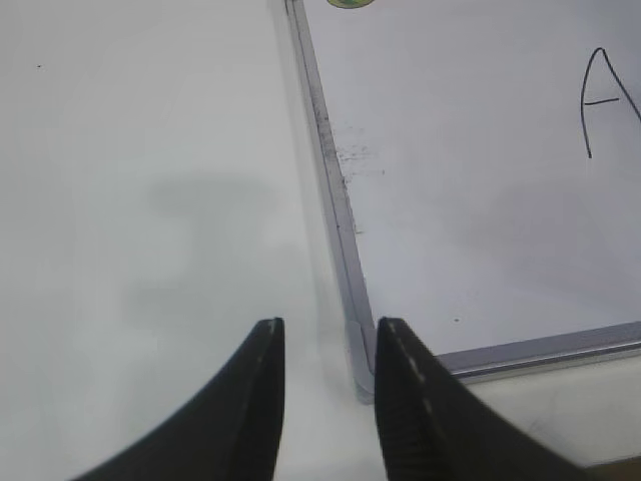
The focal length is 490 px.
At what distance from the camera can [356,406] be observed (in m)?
0.29

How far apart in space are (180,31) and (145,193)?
0.678 ft

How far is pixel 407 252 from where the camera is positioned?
1.131ft

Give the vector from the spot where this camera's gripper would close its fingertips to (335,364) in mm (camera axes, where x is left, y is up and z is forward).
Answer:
(-7, -56, 187)

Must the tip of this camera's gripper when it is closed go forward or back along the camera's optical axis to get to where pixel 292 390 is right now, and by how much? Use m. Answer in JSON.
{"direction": "forward", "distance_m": 0.181}

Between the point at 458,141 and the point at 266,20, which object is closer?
the point at 458,141

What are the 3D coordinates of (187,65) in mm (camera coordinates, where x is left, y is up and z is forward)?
(128, 153, 479)

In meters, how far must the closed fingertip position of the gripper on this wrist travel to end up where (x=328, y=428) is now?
0.19

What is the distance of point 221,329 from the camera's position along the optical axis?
0.33 m

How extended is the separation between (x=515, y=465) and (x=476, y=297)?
0.888 feet

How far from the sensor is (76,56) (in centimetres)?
50.0

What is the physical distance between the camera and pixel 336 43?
1.551ft

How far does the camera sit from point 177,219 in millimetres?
379

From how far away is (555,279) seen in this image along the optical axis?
324mm

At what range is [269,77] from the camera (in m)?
0.46

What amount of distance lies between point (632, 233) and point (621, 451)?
0.14 metres

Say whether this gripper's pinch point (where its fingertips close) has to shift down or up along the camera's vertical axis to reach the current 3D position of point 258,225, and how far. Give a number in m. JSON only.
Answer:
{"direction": "up", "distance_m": 0.030}

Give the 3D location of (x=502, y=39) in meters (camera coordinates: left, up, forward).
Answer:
(-0.166, 0.168, 0.454)

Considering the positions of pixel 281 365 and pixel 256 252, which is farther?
pixel 256 252

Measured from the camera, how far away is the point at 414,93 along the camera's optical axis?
1.402ft

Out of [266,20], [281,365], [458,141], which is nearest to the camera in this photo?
[281,365]

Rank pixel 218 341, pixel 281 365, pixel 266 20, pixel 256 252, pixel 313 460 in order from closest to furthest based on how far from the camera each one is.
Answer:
1. pixel 281 365
2. pixel 313 460
3. pixel 218 341
4. pixel 256 252
5. pixel 266 20

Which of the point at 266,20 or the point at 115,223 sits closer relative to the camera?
the point at 115,223

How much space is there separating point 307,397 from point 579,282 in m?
0.19

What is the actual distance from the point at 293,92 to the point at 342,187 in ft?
0.39

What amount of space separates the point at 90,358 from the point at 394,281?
0.21 metres

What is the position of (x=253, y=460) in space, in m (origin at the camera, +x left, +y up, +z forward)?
(0.011, -0.037, 0.079)
